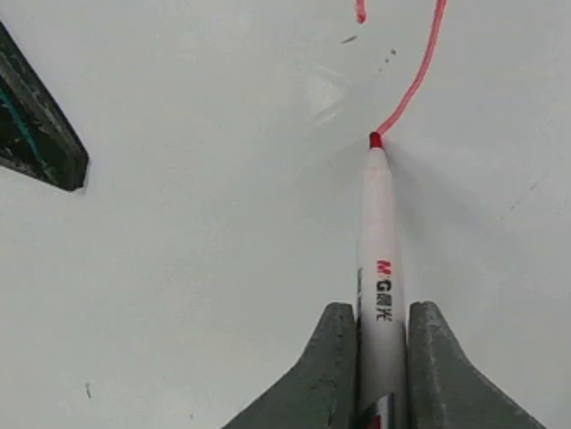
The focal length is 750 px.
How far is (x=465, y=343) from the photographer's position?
195mm

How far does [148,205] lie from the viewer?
0.747ft

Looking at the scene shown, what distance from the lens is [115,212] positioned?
0.23 m

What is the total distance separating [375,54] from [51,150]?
10.5 centimetres

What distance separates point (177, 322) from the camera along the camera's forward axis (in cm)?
24.1

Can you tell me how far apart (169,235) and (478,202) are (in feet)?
0.31

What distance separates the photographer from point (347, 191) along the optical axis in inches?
7.67

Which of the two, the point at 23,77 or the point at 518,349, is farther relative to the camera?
the point at 23,77

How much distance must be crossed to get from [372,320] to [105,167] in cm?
12.5

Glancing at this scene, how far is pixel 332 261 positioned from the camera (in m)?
0.20

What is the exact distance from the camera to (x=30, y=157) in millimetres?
233

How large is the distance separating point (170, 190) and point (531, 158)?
104 millimetres

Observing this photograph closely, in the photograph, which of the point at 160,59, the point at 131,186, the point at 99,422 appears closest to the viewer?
the point at 160,59

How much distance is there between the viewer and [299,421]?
8.8 cm

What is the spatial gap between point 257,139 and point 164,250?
0.05 m

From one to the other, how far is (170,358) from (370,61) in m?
0.12

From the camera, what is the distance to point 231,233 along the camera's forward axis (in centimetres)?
21.8

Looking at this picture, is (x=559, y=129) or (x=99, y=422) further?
(x=99, y=422)

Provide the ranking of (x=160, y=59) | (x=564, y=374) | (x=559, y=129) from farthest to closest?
1. (x=160, y=59)
2. (x=564, y=374)
3. (x=559, y=129)

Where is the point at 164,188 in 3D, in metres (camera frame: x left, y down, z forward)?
(0.034, -0.007, 0.223)

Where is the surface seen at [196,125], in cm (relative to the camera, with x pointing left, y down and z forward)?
(2.3, -2.4, 20.9)

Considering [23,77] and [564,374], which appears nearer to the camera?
[564,374]

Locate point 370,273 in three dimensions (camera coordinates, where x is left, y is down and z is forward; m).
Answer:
(-0.017, 0.012, 0.148)
